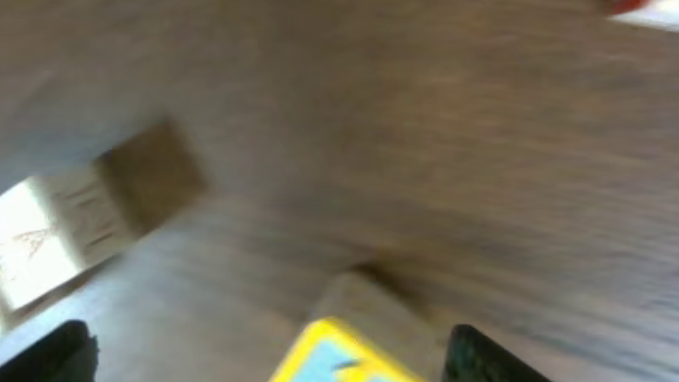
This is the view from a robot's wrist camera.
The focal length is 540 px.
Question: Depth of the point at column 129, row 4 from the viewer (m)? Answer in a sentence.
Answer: The distance from the camera to the point at column 129, row 4 comes out to 0.150 m.

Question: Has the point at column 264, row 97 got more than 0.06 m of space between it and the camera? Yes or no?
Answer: yes

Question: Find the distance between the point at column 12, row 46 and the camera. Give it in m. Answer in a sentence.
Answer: The estimated depth of the point at column 12, row 46 from the camera is 0.162 m.

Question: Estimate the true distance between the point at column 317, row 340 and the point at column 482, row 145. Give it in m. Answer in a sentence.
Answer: The distance of the point at column 317, row 340 from the point at column 482, row 145 is about 0.062 m.

